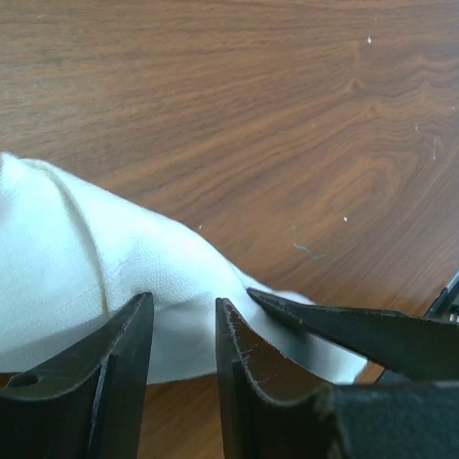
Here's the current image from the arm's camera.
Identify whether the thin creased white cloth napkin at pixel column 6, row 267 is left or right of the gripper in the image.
Left
